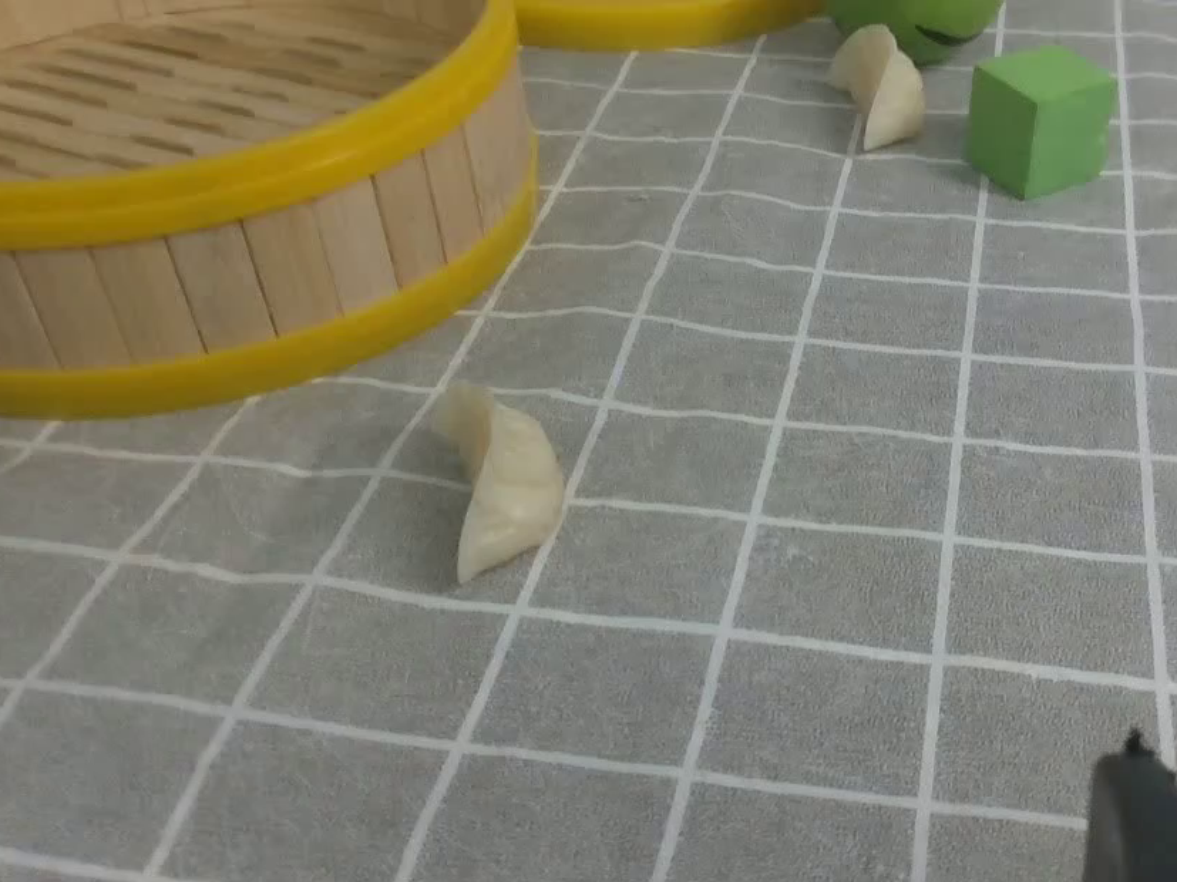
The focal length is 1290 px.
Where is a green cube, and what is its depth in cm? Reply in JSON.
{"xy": [1041, 120], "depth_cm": 42.7}
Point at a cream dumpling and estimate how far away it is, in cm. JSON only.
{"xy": [500, 482], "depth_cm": 30.8}
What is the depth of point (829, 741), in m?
0.273
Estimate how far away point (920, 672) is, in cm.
28.7
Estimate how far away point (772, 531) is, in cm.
32.1
